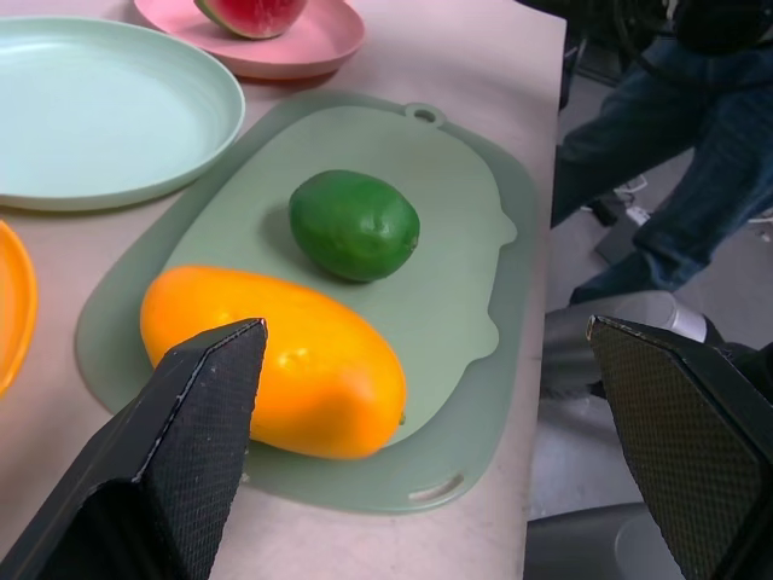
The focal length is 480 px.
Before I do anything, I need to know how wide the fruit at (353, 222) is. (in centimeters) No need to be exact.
~6cm.

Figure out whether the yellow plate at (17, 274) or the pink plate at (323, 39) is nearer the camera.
The yellow plate.

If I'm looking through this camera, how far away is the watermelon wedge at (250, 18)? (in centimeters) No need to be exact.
~35cm.

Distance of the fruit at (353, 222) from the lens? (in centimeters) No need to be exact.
~19cm.

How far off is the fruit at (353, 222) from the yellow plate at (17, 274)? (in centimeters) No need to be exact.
~13cm.

